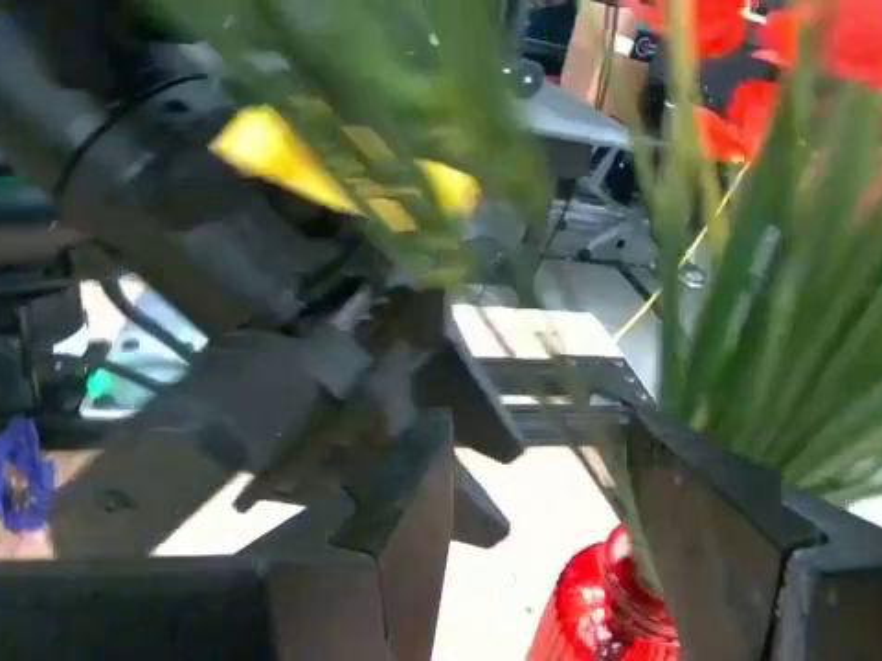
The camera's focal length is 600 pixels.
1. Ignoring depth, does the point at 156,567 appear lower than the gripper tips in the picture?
Yes
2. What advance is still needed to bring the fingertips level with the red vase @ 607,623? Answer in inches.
0.9 in
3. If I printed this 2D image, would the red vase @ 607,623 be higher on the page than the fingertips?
No
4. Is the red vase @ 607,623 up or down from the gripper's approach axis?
Down
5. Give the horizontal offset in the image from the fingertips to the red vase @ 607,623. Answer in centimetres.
Right: 1.8 cm
